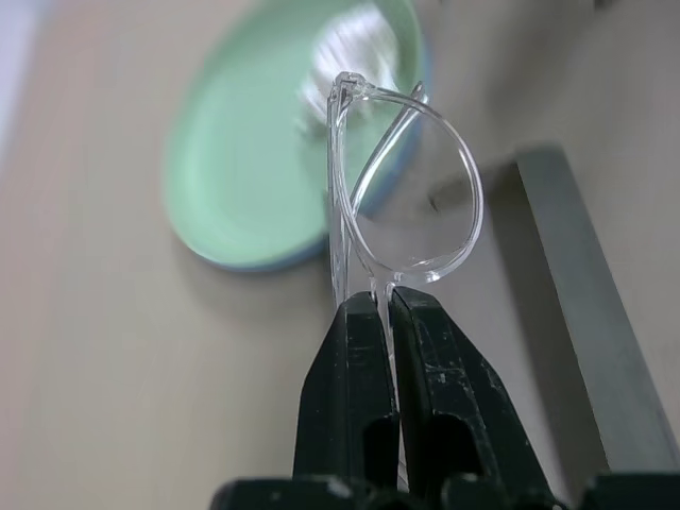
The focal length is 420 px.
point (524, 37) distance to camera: 20 cm
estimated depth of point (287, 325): 22 cm
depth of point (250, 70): 29 cm
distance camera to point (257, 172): 27 cm
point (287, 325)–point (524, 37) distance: 18 cm
